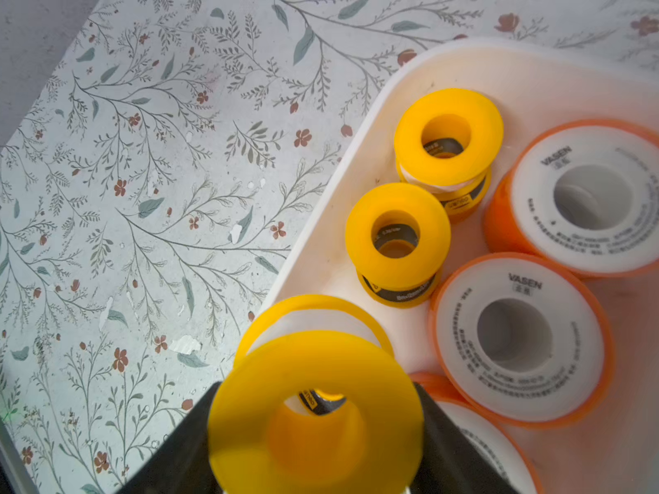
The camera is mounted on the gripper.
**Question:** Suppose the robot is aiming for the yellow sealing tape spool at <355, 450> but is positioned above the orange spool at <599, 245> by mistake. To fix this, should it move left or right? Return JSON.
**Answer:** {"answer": "left"}

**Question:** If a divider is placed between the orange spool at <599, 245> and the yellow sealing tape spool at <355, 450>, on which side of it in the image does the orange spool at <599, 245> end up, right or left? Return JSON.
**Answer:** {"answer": "right"}

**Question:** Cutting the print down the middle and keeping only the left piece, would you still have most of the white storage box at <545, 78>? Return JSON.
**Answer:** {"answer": "no"}

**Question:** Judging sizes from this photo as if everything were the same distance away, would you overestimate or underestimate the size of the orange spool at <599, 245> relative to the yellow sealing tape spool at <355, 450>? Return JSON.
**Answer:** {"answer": "underestimate"}

